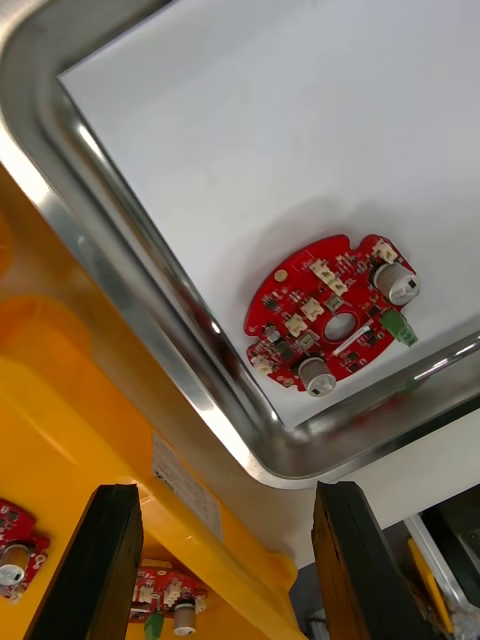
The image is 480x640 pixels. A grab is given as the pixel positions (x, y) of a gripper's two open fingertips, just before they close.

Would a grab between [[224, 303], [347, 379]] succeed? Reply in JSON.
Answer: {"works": true}

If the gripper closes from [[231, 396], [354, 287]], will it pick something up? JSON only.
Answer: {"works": false, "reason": "finger_hits_object"}

